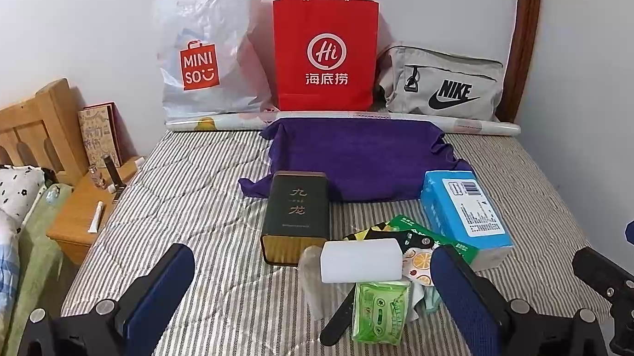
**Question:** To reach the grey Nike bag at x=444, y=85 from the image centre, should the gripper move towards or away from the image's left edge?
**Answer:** away from

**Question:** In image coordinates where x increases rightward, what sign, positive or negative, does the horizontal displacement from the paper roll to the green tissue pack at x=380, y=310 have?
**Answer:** negative

